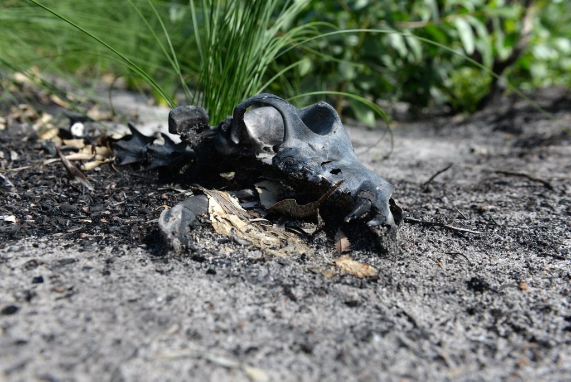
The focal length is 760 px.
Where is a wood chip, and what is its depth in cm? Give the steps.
Location: (355, 267)
Edge pixels: (333, 261), (377, 274)
Apparent size = √((377 − 333)² + (274 − 261)²) = 46 px
True size ≈ 2.7 cm
Depth = focal length × true size ÷ apparent size = 760 × 2.7 ÷ 46 = 44.6 cm
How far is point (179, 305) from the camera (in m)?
0.399
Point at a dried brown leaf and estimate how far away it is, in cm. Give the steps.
Location: (248, 228)
Edge pixels: (199, 188), (308, 252)
Apparent size = √((308 − 199)² + (252 − 188)²) = 126 px
True size ≈ 7.7 cm
Depth = focal length × true size ÷ apparent size = 760 × 7.7 ÷ 126 = 46.4 cm
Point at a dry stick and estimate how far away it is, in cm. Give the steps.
Location: (513, 173)
Edge pixels: (465, 164), (552, 185)
Apparent size = √((552 − 465)² + (185 − 164)²) = 89 px
True size ≈ 7.4 cm
Depth = focal length × true size ÷ apparent size = 760 × 7.4 ÷ 89 = 63.2 cm
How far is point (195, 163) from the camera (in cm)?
54.7
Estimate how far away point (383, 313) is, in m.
0.410
